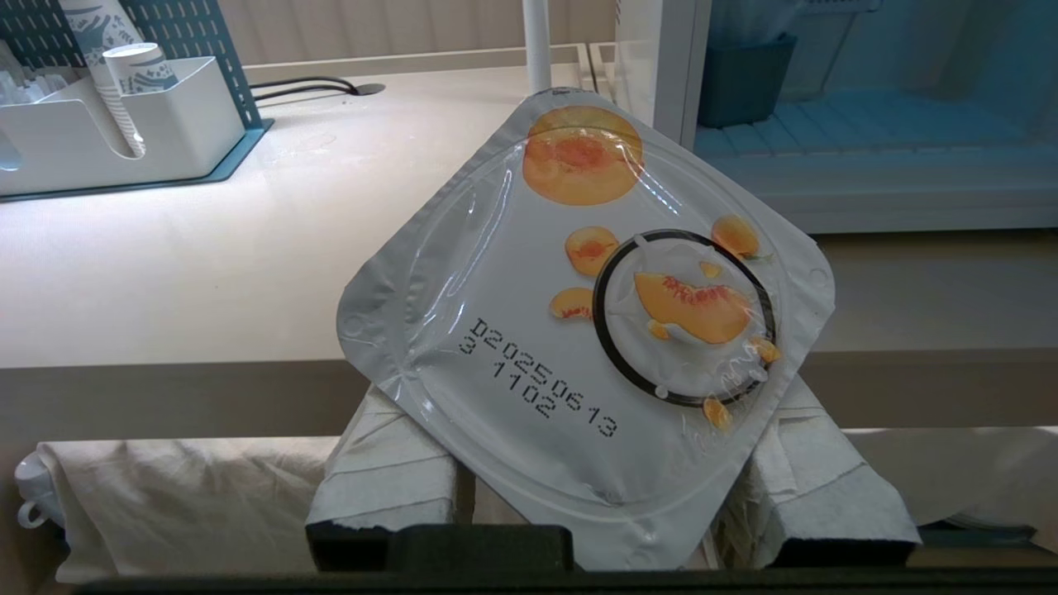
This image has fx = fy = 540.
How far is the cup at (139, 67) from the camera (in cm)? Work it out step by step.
True size: about 4.7 cm
Opposite edges: (135, 44), (145, 91)
Size in the image = sqrt((145 - 135)^2 + (91 - 44)^2) = 48 px
Depth = focal length * true size / size in the image = 540 * 4.7 / 48 = 52.9 cm
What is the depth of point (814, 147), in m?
0.470
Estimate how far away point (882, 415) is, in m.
0.409
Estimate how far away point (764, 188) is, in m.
0.427
